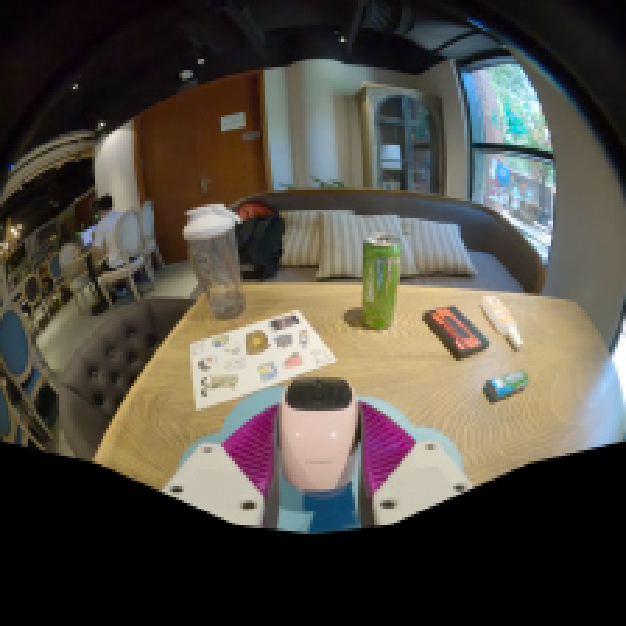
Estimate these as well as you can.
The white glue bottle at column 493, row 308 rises 0.02 m from the table.
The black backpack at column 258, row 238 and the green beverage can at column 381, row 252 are 0.99 m apart.
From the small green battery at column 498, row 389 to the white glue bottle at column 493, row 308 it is 0.22 m.
